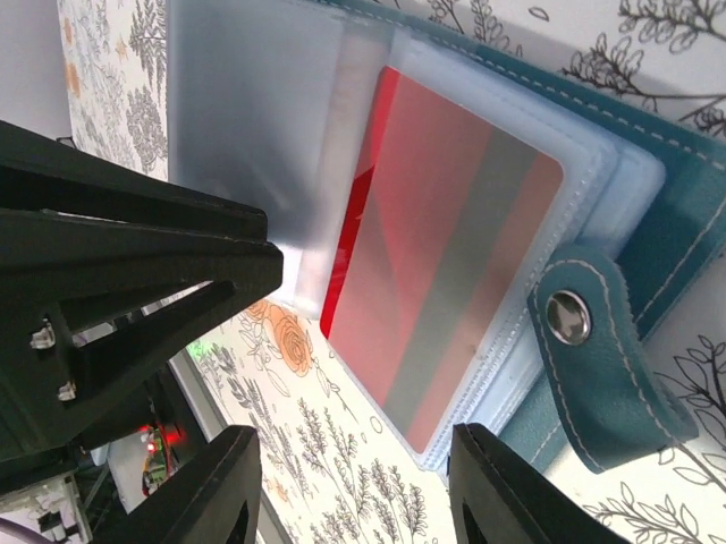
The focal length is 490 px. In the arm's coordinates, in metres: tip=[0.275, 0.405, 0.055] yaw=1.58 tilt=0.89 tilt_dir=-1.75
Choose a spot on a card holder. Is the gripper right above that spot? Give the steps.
Card holder: pixel (277, 61)
Going straight down, the gripper lands at: (465, 396)
Offset right in the image ≈ -0.061 m
Offset up in the image ≈ 0.078 m
Image right, in the arm's axes = (cos(yaw), sin(yaw)) = (cos(1.58), sin(1.58)) = (-0.009, 1.000)
Image up, in the arm's axes = (-sin(yaw), cos(yaw)) = (-1.000, -0.009)
Move = offset right × image right + offset up × image up = -0.061 × (-0.009, 1.000) + 0.078 × (-1.000, -0.009) = (-0.077, -0.062) m
New position = tip + move = (0.275, 0.405) + (-0.077, -0.062) = (0.198, 0.343) m
Distance to move = √((-0.077)² + (-0.062)²) = 0.099 m
Lined up (within 0.02 m)? 0.099 ≥ 0.02, so no
